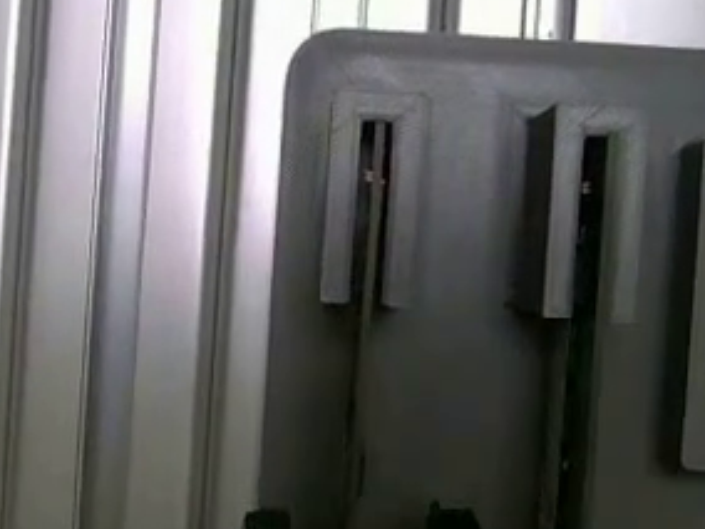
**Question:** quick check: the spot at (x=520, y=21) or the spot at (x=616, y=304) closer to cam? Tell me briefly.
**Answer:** The spot at (x=616, y=304) is nearer.

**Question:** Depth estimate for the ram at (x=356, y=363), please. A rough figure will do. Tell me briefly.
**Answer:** 7 inches from the camera.

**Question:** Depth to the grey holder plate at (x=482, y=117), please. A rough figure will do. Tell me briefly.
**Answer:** About 7 inches.

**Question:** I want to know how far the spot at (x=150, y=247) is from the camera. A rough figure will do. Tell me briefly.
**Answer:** About 7 inches.

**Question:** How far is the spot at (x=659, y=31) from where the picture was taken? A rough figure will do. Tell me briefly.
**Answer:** I'd estimate 8 inches.

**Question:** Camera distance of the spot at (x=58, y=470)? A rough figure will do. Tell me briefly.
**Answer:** It's 8 inches away.

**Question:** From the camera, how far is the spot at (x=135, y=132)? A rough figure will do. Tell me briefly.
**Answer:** The spot at (x=135, y=132) sits about 8 inches away.

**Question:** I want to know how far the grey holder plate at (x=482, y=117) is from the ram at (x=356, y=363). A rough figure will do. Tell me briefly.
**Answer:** Estimated: 2 inches.

